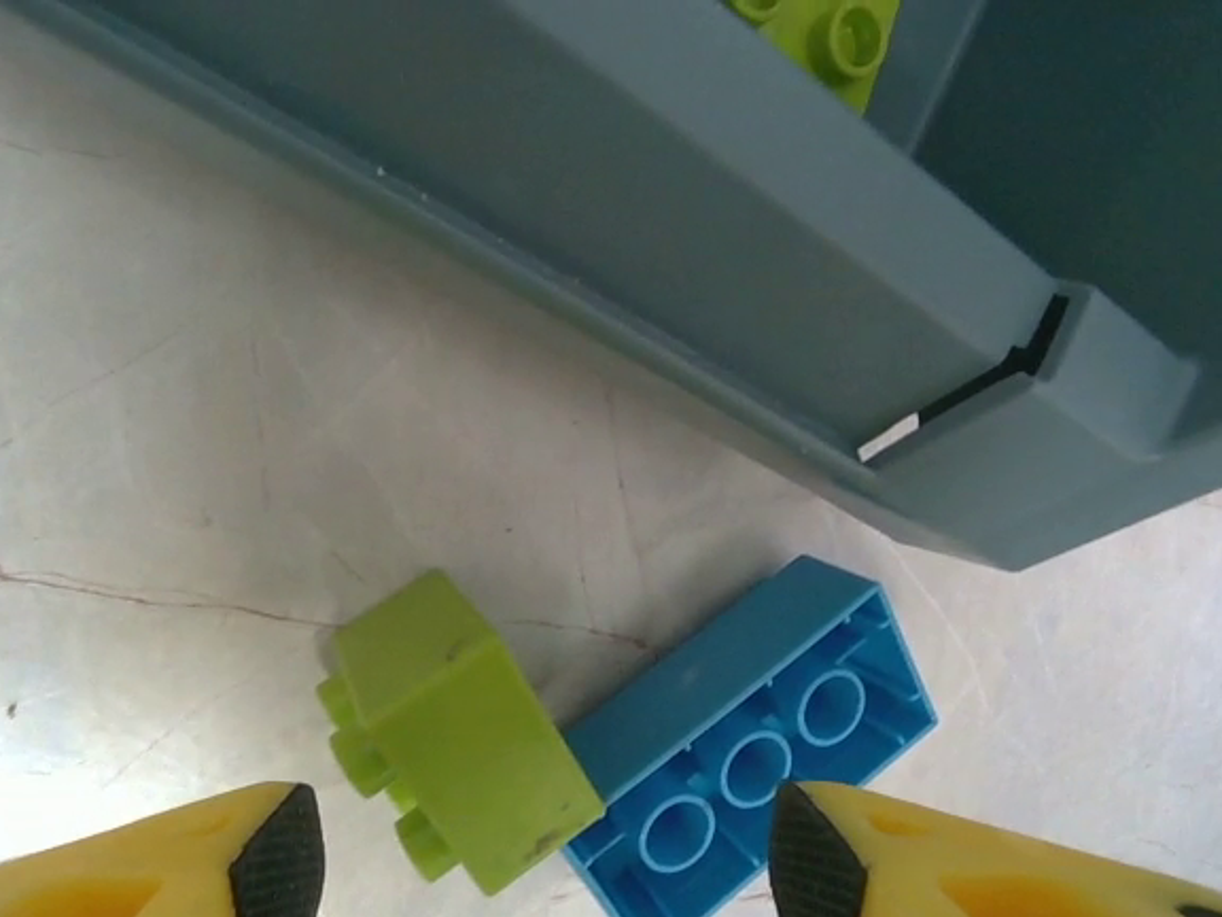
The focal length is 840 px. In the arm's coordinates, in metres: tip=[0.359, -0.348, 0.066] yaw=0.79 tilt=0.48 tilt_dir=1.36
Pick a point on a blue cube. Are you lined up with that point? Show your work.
Blue cube: at (794, 688)
Spot straight below the gripper: (507, 778)
Gap right in the picture ≈ 0.051 m
Gap up in the picture ≈ 0.000 m
Picture right, in the arm's axes = (cos(yaw), sin(yaw)) = (cos(0.79), sin(0.79)) = (0.704, 0.710)
Picture up, in the arm's axes = (-sin(yaw), cos(yaw)) = (-0.710, 0.704)
Move = gap right · picture right + gap up · picture up = 0.051 · (0.704, 0.710) + 0.000 · (-0.710, 0.704) = (0.036, 0.036) m
Goal = tip + move = (0.359, -0.348) + (0.036, 0.036) = (0.395, -0.312) m
Distance to move = √(0.036² + 0.036²) = 0.051 m
Lined up (within 0.02 m)? 0.051 ≥ 0.02, so no
